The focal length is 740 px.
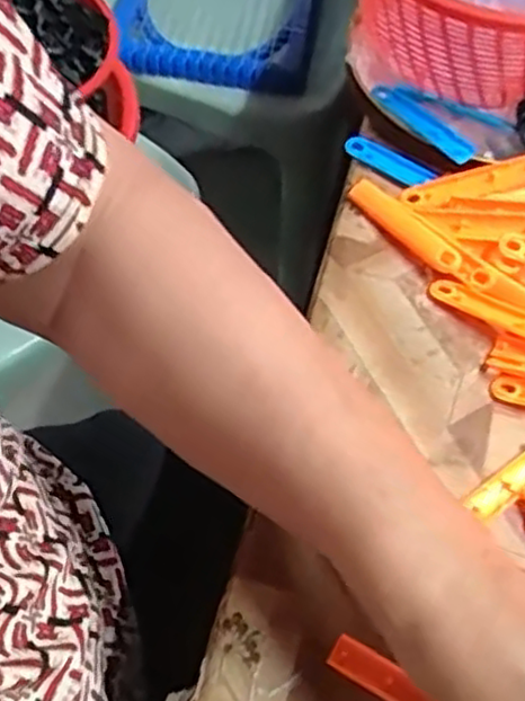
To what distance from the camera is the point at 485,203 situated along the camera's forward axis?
0.43 m

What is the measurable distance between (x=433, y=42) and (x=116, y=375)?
263 mm

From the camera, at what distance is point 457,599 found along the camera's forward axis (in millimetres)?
233

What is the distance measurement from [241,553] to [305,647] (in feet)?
0.15

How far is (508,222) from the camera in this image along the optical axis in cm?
42.1

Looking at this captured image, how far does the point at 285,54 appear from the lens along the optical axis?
947 mm

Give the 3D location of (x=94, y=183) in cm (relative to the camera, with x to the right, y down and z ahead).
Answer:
(-6.4, -6.2, 28.5)

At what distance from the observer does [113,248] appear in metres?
0.30

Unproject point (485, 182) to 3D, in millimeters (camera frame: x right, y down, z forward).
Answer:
(122, -91, 438)

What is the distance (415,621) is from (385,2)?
0.35 meters

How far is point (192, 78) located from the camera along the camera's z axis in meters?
0.94

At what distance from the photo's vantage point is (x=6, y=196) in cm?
25.5

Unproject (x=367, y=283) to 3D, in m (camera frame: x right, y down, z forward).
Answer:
(0.055, -0.034, 0.411)

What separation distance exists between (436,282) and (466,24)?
129 mm

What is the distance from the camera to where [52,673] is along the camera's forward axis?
27.0 cm

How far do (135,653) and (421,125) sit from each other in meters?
0.34

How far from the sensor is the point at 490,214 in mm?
425
